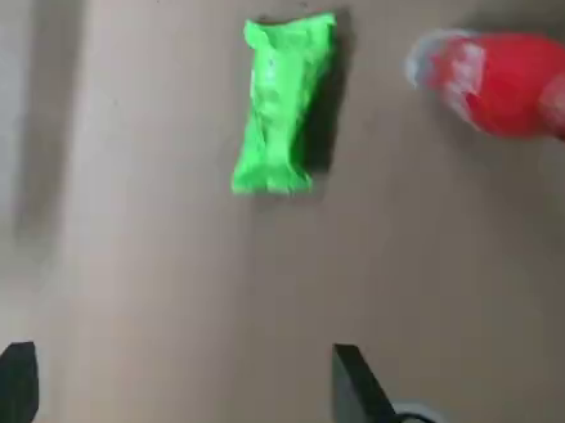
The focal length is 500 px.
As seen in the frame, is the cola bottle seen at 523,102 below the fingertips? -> no
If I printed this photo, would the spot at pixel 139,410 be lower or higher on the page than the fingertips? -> lower
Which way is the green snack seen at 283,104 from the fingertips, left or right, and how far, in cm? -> right: 5.2
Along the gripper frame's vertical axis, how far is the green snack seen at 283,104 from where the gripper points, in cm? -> up: 8.0
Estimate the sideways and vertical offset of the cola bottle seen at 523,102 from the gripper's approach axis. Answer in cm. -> right: 14.5, up: 7.9
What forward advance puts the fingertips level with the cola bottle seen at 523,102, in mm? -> 75
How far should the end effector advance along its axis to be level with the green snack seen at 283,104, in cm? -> 17.9
